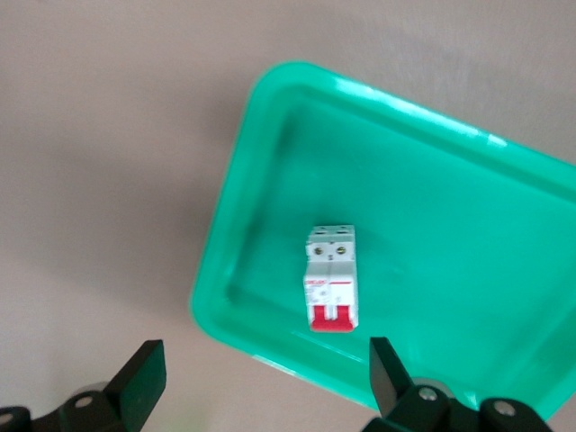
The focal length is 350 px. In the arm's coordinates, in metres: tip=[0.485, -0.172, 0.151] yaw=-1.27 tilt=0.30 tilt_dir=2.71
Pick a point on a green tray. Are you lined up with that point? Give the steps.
Green tray: pixel (463, 215)
Spot straight below the gripper: (306, 240)
Gap right in the image ≈ 0.124 m
Gap up in the image ≈ 0.017 m
Image right, in the arm's axes = (cos(yaw), sin(yaw)) = (cos(-1.27), sin(-1.27)) = (0.296, -0.955)
Image up, in the arm's axes = (-sin(yaw), cos(yaw)) = (0.955, 0.296)
Move = gap right × image right + gap up × image up = 0.124 × (0.296, -0.955) + 0.017 × (0.955, 0.296) = (0.053, -0.113) m
Target = tip + move = (0.485, -0.172) + (0.053, -0.113) = (0.538, -0.285) m
Length of the move = √(0.053² + (-0.113)²) = 0.125 m
Lined up (within 0.02 m)? 0.125 ≥ 0.02, so no
